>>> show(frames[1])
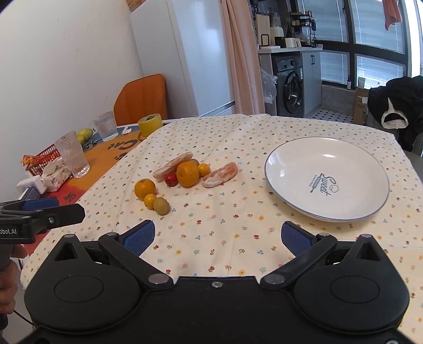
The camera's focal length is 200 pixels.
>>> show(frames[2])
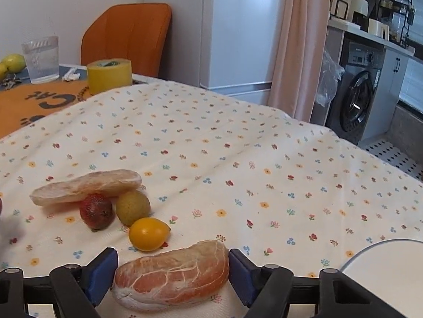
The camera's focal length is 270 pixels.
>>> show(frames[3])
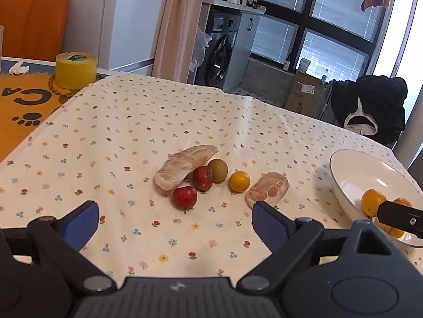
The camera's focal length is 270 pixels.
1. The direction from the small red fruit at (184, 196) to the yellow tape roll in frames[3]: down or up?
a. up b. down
a.
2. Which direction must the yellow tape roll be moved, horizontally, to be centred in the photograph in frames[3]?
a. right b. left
a.
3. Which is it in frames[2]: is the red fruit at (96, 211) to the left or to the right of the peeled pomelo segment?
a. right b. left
b.
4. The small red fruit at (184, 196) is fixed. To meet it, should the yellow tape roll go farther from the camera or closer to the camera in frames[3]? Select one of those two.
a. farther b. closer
b.
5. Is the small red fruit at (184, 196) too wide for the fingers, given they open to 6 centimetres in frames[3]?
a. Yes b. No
b.
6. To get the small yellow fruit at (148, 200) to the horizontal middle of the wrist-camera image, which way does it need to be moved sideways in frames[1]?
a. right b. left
a.
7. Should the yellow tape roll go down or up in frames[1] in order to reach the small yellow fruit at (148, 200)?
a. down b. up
a.
